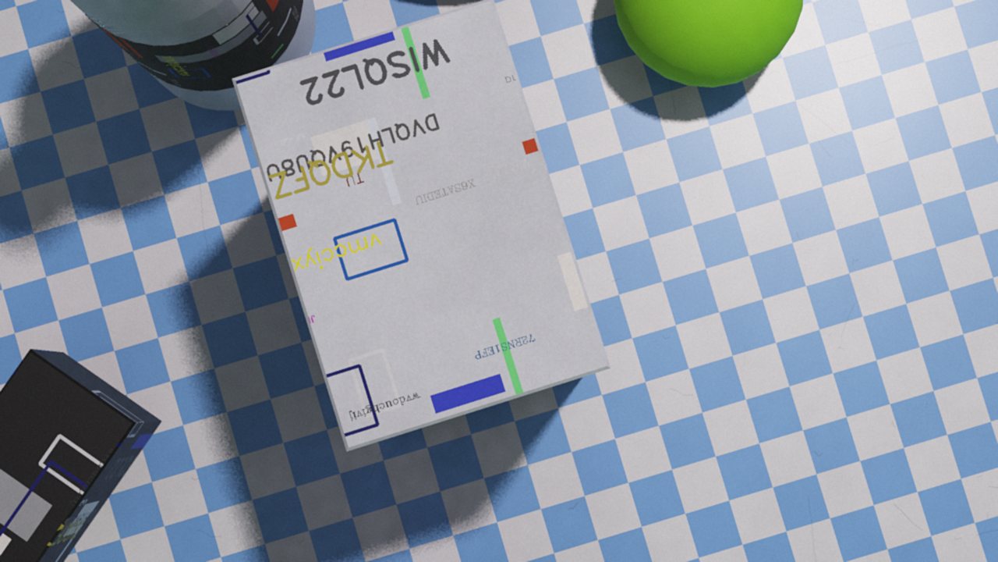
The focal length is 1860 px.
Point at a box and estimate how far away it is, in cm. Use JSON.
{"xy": [420, 224], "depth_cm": 45.7}
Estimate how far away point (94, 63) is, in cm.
62.2
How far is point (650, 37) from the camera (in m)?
0.579
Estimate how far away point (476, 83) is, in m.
0.459
